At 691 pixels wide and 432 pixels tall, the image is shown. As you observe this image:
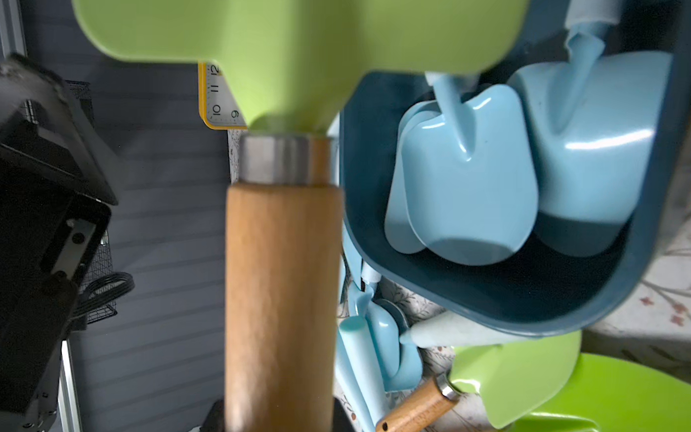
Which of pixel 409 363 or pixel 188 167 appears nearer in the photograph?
pixel 409 363

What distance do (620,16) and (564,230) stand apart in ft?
0.287

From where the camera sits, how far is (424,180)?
230 millimetres

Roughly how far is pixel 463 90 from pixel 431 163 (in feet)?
0.138

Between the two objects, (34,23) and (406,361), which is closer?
(406,361)

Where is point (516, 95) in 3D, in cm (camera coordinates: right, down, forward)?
(8.0, -5.4, 18.2)

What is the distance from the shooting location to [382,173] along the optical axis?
0.851 feet

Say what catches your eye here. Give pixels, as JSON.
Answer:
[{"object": "lime-green shovel", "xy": [298, 12]}]

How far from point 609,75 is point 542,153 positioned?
0.119 feet

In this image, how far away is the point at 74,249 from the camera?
0.125 meters

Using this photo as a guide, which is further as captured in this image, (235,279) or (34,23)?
(34,23)

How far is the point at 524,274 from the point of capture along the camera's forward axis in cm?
19.1

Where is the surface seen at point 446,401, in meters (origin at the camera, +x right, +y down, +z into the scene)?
(0.069, 0.123, 0.252)

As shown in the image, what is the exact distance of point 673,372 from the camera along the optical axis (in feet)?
0.570

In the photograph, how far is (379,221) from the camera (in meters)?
0.256

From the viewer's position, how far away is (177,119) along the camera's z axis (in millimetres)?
660

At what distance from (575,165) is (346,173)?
0.127 metres

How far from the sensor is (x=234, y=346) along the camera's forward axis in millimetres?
61
